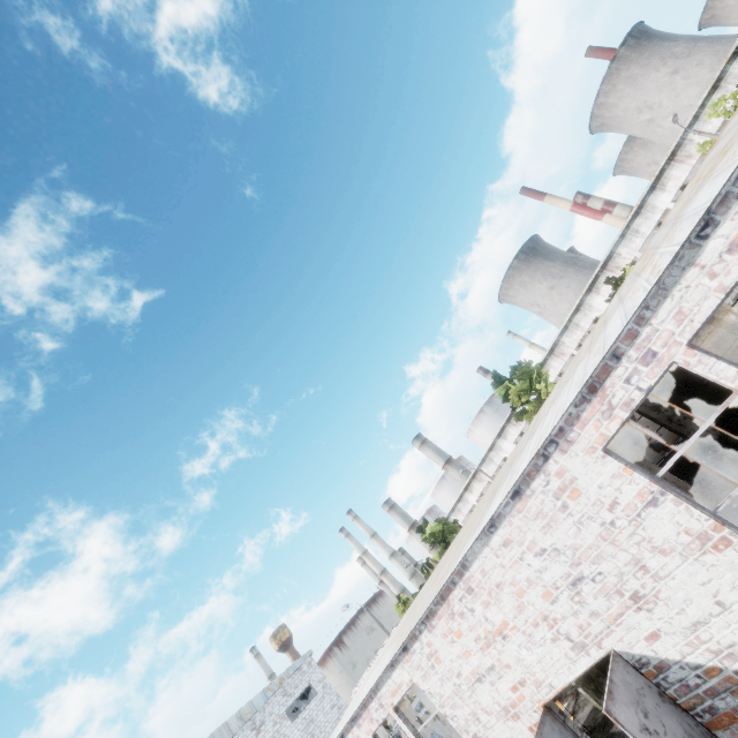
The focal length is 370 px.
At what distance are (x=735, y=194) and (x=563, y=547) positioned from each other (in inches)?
230

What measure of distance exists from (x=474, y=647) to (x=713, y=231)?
29.6 ft

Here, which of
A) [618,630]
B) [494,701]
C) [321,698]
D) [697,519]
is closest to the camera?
[697,519]

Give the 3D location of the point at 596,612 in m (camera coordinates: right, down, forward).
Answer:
(4.01, 4.30, 6.50)

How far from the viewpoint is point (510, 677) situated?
310 inches

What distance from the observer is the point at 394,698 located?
10.4 meters

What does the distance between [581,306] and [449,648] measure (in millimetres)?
34495

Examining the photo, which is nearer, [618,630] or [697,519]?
[697,519]

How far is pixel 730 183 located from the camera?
4.54 m

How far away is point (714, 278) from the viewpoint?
479 cm

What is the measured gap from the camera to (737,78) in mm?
26484

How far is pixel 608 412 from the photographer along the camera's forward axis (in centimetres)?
582

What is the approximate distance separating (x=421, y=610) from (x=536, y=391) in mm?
16486

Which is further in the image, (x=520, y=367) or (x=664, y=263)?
(x=520, y=367)

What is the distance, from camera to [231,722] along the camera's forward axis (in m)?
29.1

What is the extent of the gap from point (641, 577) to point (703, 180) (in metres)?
6.85

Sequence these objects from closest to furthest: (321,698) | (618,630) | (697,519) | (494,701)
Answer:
(697,519) → (618,630) → (494,701) → (321,698)

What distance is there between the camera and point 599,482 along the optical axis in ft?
20.0

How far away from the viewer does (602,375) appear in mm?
5770

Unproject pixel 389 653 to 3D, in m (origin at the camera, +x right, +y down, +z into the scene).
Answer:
(0.66, 9.30, 12.07)

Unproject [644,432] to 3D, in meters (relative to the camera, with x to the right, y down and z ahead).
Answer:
(16.46, 3.83, 22.08)

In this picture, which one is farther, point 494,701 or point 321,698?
point 321,698

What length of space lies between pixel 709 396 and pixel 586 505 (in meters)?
12.3
